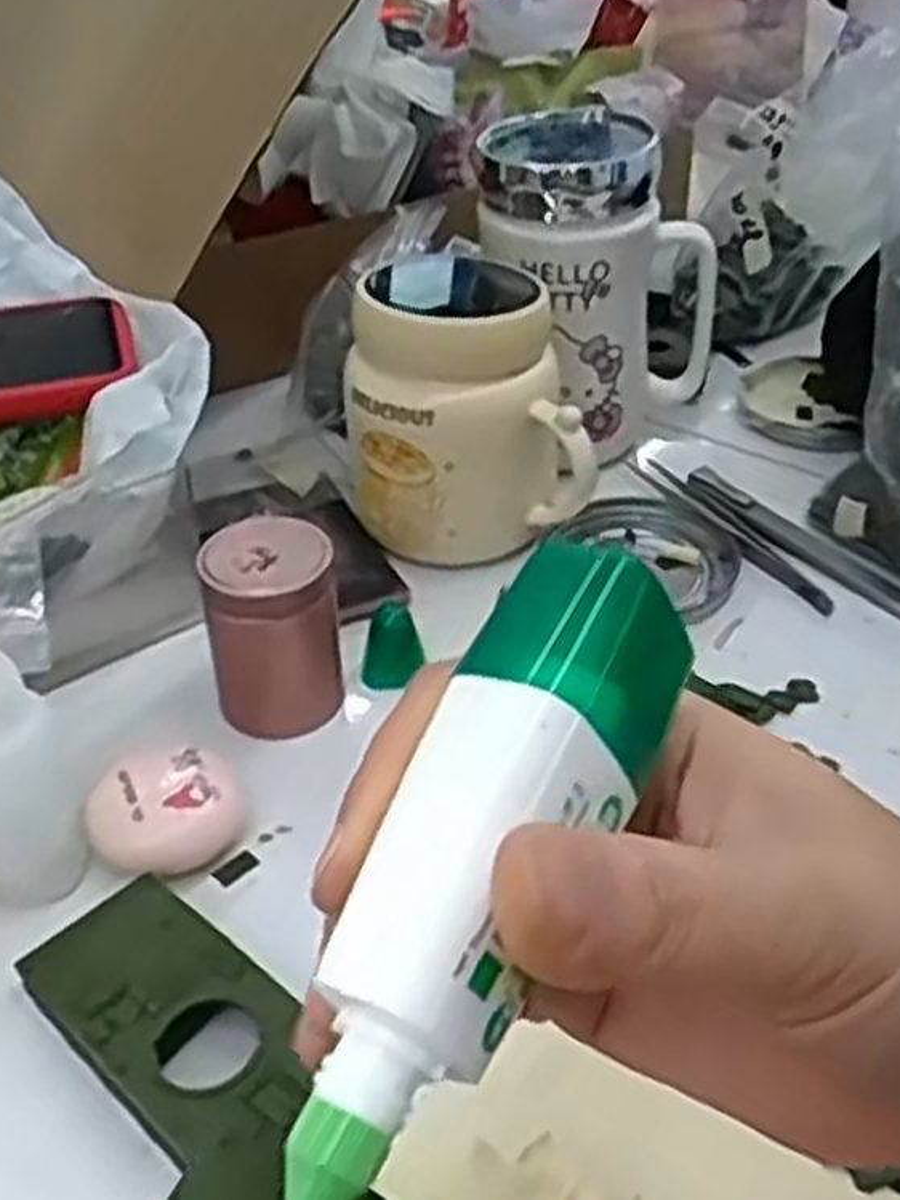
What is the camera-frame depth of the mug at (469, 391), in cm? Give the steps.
Opposite edges: (467, 256), (467, 567)
Actual span parallel to the image plane ~ 12.8 cm
Span in pixels = 567 - 256 = 311 px
Focal length ~ 1230 px
Depth = focal length * actual span / span in pixels = 1230 * 12.8 / 311 = 50.6 cm
